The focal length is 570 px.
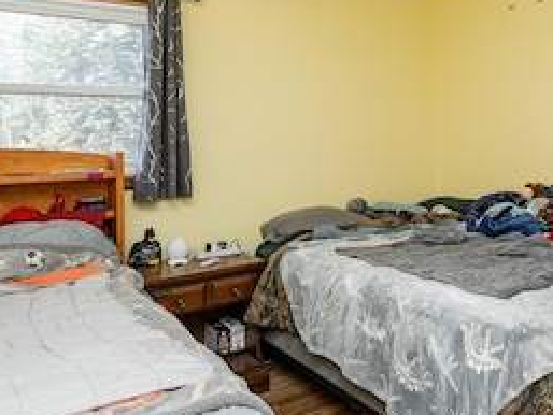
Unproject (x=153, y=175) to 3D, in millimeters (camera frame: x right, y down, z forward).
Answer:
(-621, -201, 3399)

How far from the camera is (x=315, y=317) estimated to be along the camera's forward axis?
279 centimetres

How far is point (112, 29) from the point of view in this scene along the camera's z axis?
3438 millimetres

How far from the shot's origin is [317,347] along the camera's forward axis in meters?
2.78

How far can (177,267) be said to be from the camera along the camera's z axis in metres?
3.26

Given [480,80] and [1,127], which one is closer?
[1,127]

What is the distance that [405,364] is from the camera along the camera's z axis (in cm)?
219

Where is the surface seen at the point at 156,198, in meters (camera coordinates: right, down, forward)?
(-0.61, -0.07, 3.43)

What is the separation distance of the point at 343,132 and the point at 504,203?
4.30ft

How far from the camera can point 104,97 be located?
11.4 feet

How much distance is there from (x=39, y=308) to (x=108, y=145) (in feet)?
4.80

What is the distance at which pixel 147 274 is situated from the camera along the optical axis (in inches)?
124

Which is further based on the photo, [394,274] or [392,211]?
[392,211]

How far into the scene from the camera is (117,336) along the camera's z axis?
1872mm

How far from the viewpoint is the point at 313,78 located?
388 cm

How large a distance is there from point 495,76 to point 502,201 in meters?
1.03

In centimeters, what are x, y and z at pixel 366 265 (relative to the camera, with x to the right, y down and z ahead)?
(43, 26, 266)

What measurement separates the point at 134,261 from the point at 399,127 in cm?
204

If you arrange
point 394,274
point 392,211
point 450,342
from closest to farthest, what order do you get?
1. point 450,342
2. point 394,274
3. point 392,211

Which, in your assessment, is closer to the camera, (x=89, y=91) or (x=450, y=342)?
(x=450, y=342)

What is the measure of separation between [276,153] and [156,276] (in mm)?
1153

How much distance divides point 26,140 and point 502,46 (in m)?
2.89

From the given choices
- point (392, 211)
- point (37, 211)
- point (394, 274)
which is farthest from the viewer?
point (392, 211)
